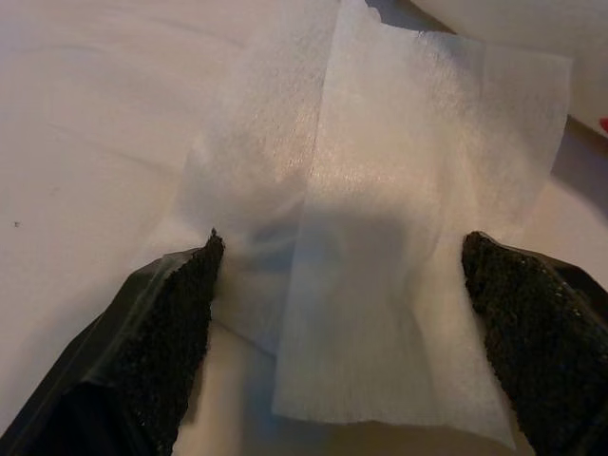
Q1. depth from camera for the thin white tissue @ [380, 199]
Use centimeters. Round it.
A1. 10

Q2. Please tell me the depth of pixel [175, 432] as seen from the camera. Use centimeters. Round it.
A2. 7

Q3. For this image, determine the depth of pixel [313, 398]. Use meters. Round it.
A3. 0.08

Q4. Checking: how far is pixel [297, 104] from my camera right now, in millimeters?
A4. 107

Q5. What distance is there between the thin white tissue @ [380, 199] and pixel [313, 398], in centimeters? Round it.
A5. 5

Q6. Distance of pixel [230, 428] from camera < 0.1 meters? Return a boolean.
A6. true

